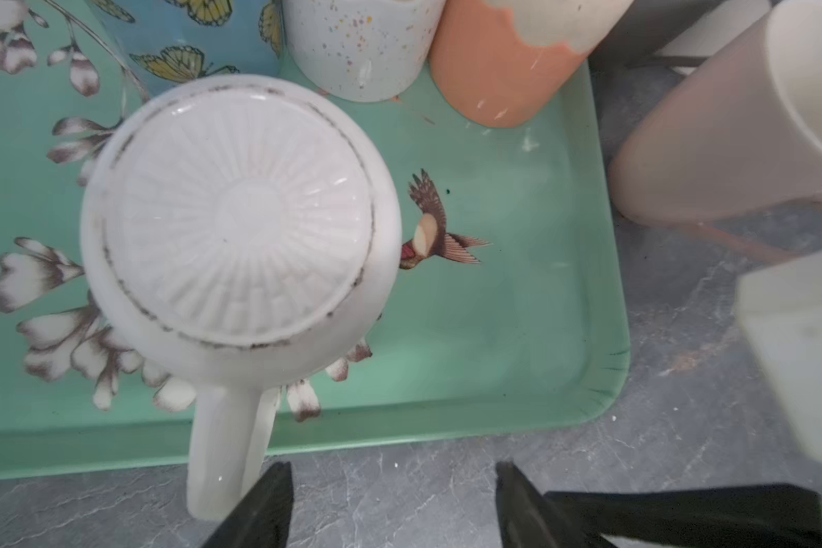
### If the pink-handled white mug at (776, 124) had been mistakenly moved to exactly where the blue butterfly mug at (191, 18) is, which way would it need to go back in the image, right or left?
Right.

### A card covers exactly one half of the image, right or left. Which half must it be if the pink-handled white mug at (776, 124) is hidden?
Right.

